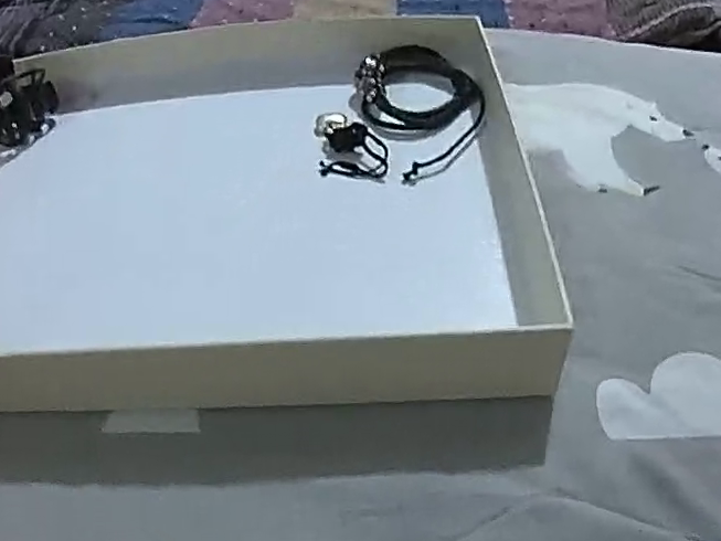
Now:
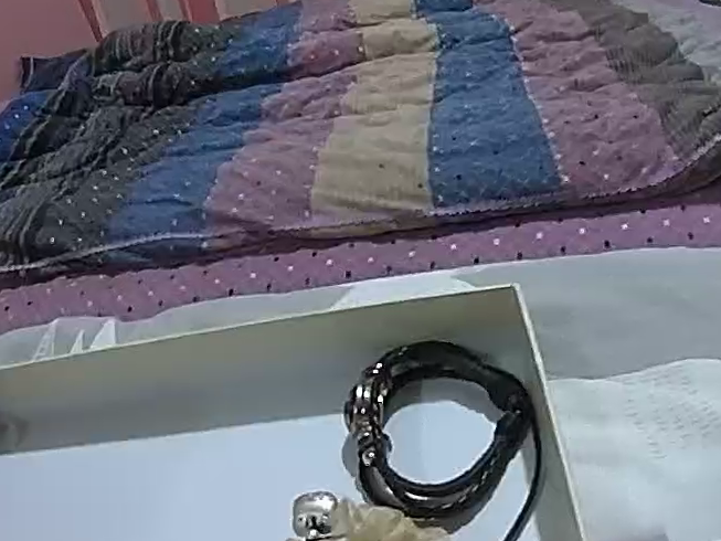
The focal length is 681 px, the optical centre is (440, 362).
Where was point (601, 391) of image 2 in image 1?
[525, 91]
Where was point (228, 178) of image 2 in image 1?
[213, 6]
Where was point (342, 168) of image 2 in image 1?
[319, 6]
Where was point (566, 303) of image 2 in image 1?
[510, 50]
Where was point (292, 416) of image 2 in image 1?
[310, 85]
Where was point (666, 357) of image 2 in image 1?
[572, 80]
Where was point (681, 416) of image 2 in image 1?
[578, 107]
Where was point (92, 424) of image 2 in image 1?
[158, 87]
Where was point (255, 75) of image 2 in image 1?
out of view
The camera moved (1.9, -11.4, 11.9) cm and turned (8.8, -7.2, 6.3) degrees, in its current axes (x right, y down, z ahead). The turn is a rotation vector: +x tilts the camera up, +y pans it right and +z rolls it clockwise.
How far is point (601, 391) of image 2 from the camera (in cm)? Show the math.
Match in image 1: (525, 91)
Lens distortion: too large to triangulate
Depth ≈ 24.7 cm
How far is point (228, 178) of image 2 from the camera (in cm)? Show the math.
Match in image 1: (213, 6)
Lens distortion: too large to triangulate
Depth ≈ 95.0 cm
